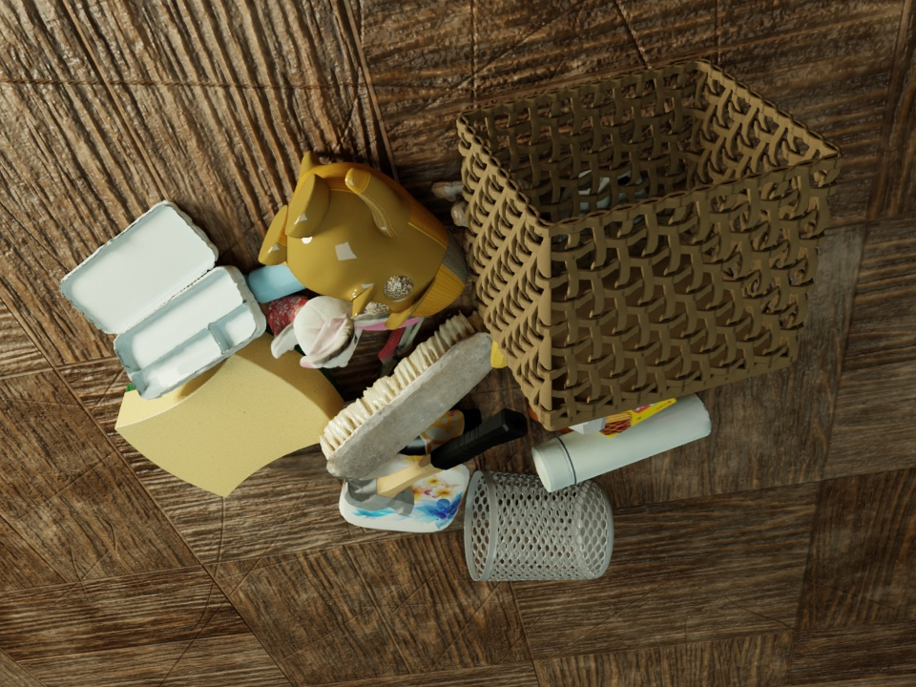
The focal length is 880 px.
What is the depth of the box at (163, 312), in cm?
101.5
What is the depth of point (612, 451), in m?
1.124
